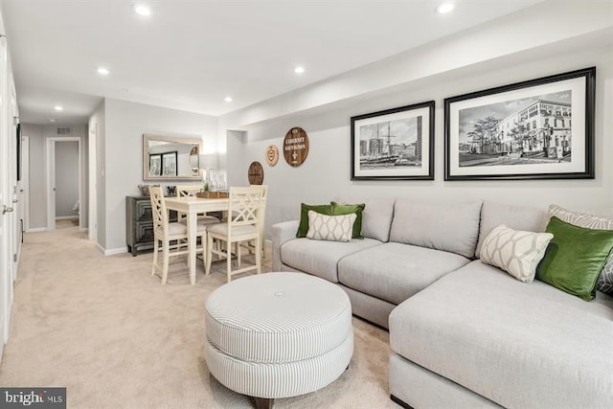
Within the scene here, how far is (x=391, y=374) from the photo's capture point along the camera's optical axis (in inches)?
59.7

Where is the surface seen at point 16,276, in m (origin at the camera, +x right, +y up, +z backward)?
(-3.29, -0.81, -3.45)

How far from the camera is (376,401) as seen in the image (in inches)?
59.9

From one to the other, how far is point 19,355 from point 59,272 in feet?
6.89

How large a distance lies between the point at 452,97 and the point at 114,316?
3.48 metres

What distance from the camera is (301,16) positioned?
2.33m

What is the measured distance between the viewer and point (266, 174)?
502cm

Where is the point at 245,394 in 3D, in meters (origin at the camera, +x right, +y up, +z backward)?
(-0.28, -0.89, -1.42)

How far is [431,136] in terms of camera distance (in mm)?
2979

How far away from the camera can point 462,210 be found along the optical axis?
2562mm

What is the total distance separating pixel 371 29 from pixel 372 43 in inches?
9.8

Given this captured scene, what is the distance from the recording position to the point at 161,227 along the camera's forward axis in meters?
3.52

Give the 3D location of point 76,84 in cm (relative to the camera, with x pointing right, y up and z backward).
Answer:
(-294, 153, -388)

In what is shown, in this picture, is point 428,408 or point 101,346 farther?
point 101,346

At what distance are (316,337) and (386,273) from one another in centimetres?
88

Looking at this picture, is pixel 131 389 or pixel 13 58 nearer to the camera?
pixel 131 389

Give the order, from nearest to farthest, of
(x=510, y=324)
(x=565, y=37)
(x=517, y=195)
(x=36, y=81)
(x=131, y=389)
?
(x=510, y=324), (x=131, y=389), (x=565, y=37), (x=517, y=195), (x=36, y=81)

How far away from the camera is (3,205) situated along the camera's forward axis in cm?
187

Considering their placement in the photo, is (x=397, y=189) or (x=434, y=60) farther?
(x=397, y=189)

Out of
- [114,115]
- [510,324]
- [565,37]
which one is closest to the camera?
[510,324]

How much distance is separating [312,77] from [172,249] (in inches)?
125

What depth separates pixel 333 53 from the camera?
2947 millimetres

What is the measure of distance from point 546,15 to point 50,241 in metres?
7.35
